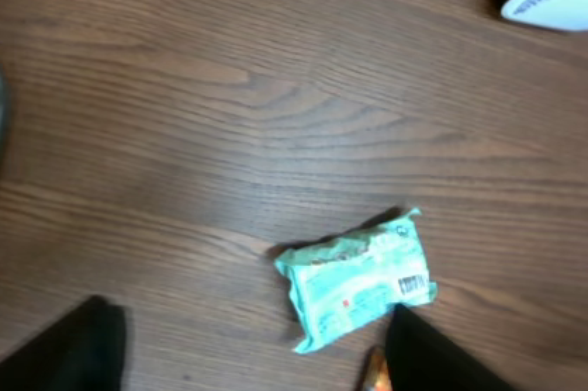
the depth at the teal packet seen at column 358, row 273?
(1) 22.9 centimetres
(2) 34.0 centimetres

2

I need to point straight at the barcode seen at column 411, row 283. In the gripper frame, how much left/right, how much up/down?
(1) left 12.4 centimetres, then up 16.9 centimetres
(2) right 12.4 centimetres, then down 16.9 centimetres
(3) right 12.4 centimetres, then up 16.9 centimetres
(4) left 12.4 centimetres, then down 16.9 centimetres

2

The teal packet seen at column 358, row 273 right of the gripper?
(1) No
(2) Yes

2

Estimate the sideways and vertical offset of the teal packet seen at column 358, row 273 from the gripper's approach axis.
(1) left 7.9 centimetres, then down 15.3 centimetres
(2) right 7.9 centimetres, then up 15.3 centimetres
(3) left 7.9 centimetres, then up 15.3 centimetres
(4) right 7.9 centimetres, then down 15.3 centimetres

4

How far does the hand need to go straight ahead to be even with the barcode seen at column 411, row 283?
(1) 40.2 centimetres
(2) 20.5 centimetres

2

